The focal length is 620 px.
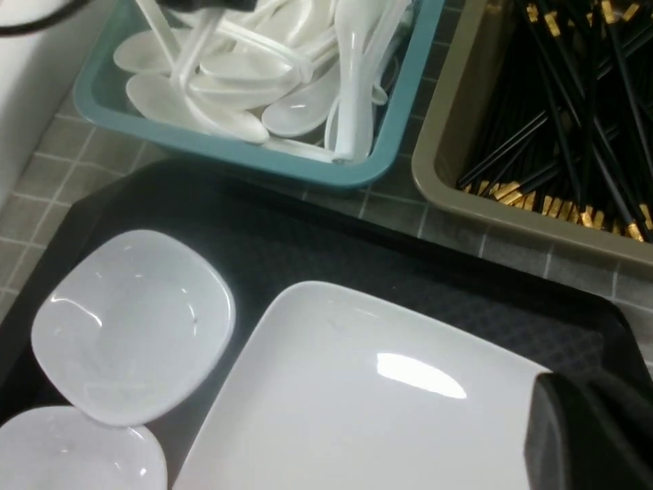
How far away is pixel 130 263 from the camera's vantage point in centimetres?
44.8

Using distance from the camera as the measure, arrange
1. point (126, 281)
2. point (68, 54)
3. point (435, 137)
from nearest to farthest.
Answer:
point (435, 137) < point (126, 281) < point (68, 54)

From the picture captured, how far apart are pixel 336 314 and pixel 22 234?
0.834 feet

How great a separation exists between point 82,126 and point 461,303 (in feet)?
1.119

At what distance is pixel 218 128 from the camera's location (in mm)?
414

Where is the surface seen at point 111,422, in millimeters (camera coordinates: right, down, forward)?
(-137, 113, 399)

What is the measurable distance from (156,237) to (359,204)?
0.154 m

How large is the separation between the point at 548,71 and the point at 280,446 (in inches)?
13.22

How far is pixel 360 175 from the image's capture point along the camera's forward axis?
392 mm

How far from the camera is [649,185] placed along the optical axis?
43.9 centimetres

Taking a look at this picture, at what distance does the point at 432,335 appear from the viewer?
1.377ft

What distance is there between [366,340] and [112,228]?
0.686 ft

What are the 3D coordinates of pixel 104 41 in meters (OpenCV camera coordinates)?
(-0.156, -0.143, 0.447)

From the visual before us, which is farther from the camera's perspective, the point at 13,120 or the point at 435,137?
the point at 13,120

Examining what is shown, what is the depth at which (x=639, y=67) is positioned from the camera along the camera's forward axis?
0.485 meters

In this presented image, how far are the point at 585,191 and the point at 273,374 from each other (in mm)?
256

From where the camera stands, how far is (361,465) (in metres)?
0.400

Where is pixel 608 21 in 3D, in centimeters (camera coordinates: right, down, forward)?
(21.6, -17.1, 47.0)

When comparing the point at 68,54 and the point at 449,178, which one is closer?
the point at 449,178

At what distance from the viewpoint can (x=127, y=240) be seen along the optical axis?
44.9 cm

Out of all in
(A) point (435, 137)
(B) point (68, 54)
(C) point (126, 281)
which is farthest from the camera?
(B) point (68, 54)

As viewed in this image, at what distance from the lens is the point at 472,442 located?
399 mm

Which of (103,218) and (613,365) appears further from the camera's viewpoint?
(103,218)
